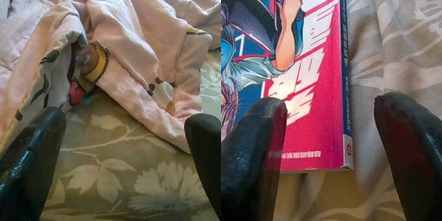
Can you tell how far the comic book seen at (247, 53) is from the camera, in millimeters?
163mm.
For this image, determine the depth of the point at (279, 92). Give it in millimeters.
146mm.
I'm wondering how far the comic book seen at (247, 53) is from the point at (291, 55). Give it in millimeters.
33mm.
